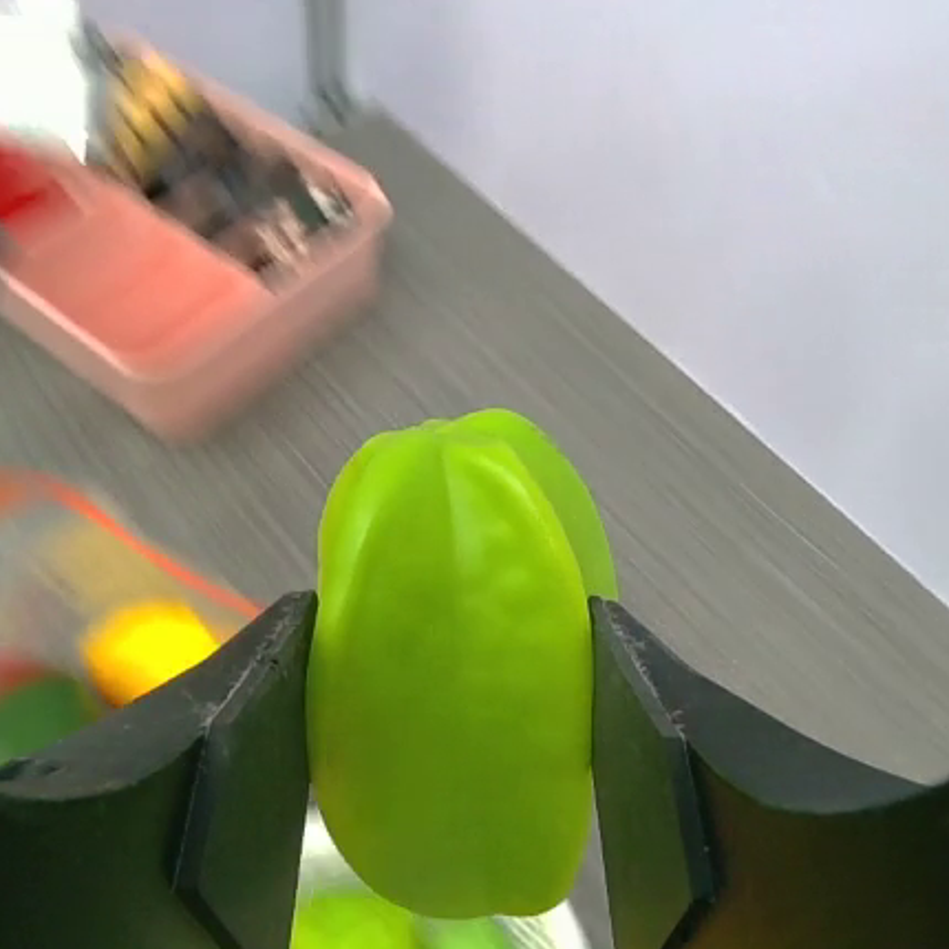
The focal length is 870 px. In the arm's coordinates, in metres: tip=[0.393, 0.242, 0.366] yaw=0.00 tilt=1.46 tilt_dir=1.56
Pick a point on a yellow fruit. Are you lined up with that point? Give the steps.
Yellow fruit: at (137, 649)
Where the gripper would land if it went straight down: (455, 621)
Gap right in the image ~ -0.135 m
Gap up in the image ~ 0.119 m, ignoring height (the point only appears below the landing spot because of the viewpoint)
Image right, in the arm's axes = (cos(yaw), sin(yaw)) = (cos(0.00), sin(0.00)) = (1.000, 0.000)
Image up, in the arm's axes = (-sin(yaw), cos(yaw)) = (0.000, 1.000)
Move = gap right * image right + gap up * image up = -0.135 * (1.000, 0.000) + 0.119 * (0.000, 1.000) = (-0.135, 0.119) m
Target = tip + move = (0.393, 0.242) + (-0.135, 0.119) = (0.258, 0.361) m
Length of the move = sqrt((-0.135)**2 + 0.119**2) = 0.180 m
Lined up (within 0.02 m)? 0.180 >= 0.02, so no
